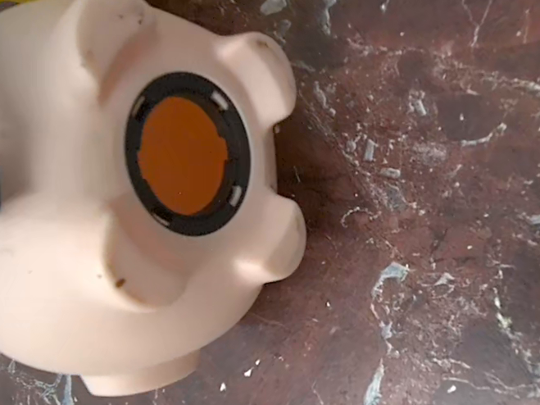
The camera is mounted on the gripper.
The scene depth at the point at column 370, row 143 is 203 millimeters.
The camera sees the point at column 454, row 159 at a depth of 182 millimeters.
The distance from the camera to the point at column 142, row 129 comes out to 166 millimeters.
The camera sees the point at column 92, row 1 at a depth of 162 millimeters.
